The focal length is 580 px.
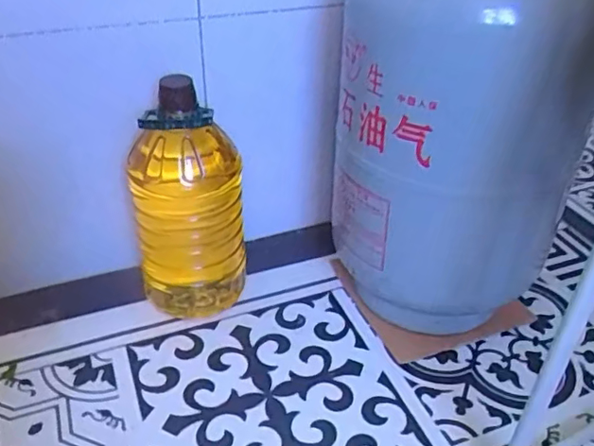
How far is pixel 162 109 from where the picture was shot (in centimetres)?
70.3

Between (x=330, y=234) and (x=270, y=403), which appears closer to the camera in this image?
(x=270, y=403)

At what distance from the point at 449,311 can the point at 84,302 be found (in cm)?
53.5

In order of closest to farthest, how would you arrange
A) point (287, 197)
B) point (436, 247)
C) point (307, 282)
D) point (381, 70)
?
point (381, 70)
point (436, 247)
point (307, 282)
point (287, 197)

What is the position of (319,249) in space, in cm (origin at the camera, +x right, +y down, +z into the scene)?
(3.7, 4.5, 95.6)

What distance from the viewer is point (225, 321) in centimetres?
84.2

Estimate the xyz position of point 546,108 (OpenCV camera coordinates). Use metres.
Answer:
(0.256, -0.118, 0.592)

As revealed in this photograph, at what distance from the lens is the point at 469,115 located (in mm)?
569

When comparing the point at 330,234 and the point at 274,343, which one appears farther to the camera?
the point at 330,234

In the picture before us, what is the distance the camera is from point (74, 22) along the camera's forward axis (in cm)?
68.1

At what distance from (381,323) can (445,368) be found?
0.11m

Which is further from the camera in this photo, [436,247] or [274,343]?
[274,343]

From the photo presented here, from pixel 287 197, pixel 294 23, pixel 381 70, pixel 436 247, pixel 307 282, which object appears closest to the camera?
pixel 381 70

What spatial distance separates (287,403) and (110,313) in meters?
0.31

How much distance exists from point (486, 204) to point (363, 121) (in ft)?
0.54

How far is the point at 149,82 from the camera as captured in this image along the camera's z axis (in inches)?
31.00

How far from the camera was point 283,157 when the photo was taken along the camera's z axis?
3.356 ft

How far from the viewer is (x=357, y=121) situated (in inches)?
25.64

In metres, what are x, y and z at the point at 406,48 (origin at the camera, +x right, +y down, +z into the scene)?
(0.107, -0.171, 0.564)

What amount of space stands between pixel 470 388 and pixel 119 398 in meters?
0.45

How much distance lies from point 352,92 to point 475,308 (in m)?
0.32

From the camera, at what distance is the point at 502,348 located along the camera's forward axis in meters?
0.79

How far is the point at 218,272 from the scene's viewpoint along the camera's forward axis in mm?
812
